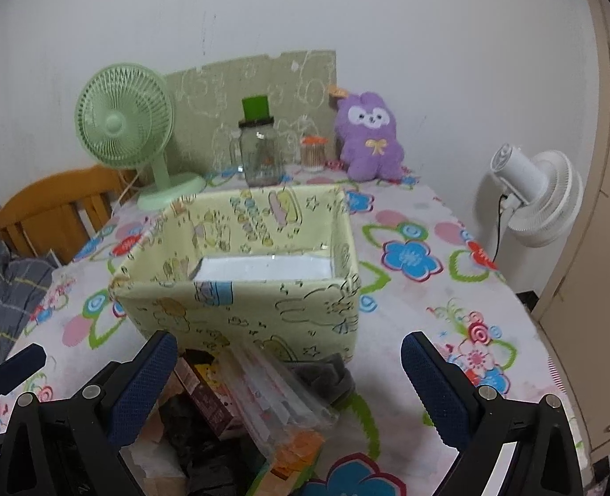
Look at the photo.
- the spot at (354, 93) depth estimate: 564 millimeters
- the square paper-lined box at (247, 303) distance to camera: 175 millimeters
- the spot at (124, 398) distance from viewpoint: 59 millimeters
